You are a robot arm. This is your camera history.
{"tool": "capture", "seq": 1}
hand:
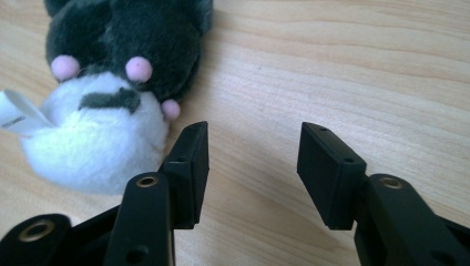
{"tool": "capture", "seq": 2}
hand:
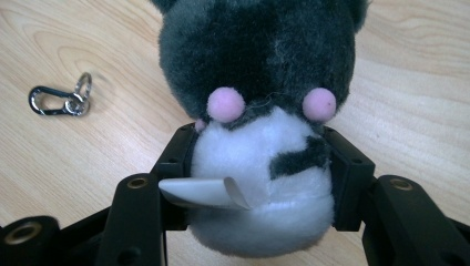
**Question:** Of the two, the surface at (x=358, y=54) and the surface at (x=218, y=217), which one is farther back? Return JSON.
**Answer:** {"estimate": "surface at (x=358, y=54)"}

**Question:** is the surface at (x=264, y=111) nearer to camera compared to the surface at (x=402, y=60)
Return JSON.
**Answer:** {"estimate": true}

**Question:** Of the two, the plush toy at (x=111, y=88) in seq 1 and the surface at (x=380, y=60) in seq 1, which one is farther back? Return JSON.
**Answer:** {"estimate": "surface at (x=380, y=60) in seq 1"}

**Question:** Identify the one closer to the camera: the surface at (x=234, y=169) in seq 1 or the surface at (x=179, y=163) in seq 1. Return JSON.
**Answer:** {"estimate": "surface at (x=179, y=163) in seq 1"}

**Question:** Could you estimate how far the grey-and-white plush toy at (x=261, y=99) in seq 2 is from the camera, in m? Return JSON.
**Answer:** {"estimate_m": 0.07}

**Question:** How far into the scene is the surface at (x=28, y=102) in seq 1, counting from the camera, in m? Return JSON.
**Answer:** {"estimate_m": 0.08}

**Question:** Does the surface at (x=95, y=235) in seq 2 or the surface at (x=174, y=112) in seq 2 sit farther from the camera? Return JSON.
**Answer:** {"estimate": "surface at (x=174, y=112) in seq 2"}

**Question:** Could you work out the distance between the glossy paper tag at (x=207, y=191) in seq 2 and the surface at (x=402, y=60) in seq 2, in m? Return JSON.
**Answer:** {"estimate_m": 0.17}

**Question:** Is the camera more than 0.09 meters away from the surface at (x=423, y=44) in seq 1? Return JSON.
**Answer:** {"estimate": true}

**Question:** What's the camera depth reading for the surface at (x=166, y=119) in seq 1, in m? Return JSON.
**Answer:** {"estimate_m": 0.12}

